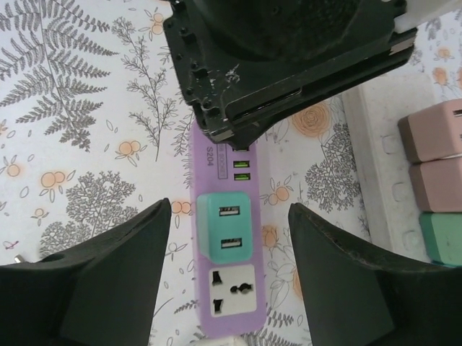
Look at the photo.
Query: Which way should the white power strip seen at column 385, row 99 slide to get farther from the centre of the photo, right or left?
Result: right
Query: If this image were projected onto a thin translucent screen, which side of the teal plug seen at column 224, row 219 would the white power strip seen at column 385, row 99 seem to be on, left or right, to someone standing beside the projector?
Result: right
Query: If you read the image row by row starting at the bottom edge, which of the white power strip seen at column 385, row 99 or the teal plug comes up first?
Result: the teal plug
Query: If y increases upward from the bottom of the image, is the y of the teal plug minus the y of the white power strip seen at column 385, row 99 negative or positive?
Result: negative
